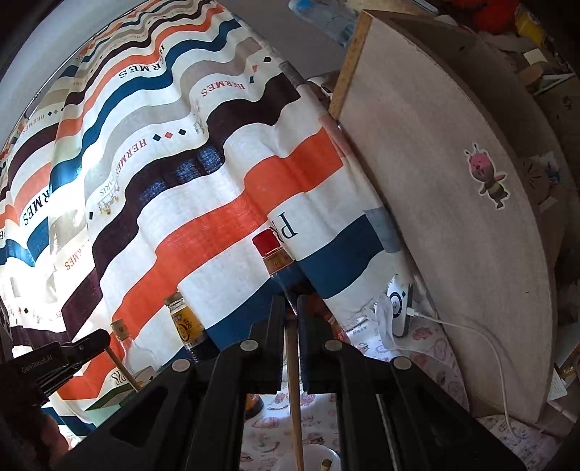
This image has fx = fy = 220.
(1) If you stretched a string from the spot at 137,258 straight to the spot at 390,222, how long would it be? Roughly is fine.
Solution: About 16 inches, straight-line.
(2) Which one is closer up, the spot at 217,395 or the spot at 390,222?
Solution: It looks like the spot at 217,395 is nearer.
(3) Estimate the distance between the camera and the spot at 347,170. Roughly is fine.
Solution: The spot at 347,170 sits about 11 inches away.
(4) From this vantage point, how far off is the spot at 373,130? Roughly is fine.
Solution: Close to 8 inches.
(5) Report the depth value at the spot at 323,332. Roughly is fine.
Solution: Depth: 4 inches.
